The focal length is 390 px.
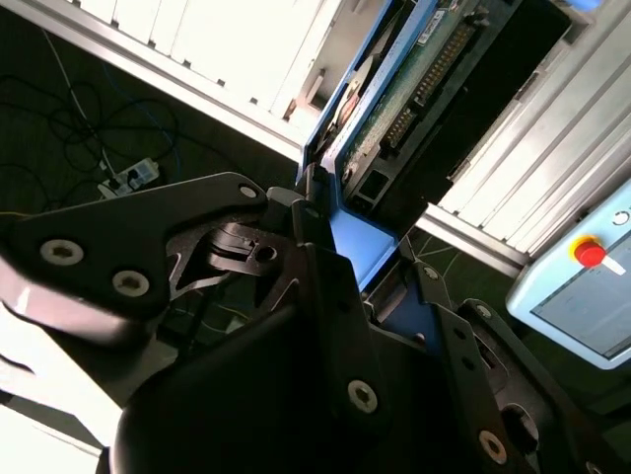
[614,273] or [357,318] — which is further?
[614,273]

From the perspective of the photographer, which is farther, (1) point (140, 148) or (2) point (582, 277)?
(1) point (140, 148)

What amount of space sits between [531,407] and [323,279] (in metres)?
0.064

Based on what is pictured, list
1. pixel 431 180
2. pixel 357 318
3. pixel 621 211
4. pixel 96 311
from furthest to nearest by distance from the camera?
pixel 621 211, pixel 431 180, pixel 357 318, pixel 96 311

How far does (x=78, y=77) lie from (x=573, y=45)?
1336mm

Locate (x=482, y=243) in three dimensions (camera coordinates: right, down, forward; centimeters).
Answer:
(22.1, 1.1, 51.0)

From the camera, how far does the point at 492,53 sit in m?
0.105

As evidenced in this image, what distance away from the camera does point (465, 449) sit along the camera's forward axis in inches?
2.68

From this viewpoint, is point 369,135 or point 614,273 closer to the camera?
point 369,135

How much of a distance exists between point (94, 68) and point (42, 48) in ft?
0.504

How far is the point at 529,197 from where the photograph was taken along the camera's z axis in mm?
474

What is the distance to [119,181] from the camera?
136.2cm

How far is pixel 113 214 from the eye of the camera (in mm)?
79

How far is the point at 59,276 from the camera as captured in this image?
63 millimetres

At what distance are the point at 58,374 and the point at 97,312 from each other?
15 millimetres

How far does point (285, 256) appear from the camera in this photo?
0.111 metres

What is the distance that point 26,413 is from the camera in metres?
0.281

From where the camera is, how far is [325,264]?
9.3 cm

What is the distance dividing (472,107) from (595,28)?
1.290ft

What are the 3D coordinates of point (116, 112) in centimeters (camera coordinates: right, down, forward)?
(-64.2, -40.0, 125.8)

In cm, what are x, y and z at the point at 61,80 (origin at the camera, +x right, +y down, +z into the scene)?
(-79.6, -48.7, 121.5)

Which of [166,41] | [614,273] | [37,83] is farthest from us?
[37,83]

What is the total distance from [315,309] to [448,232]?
458 mm
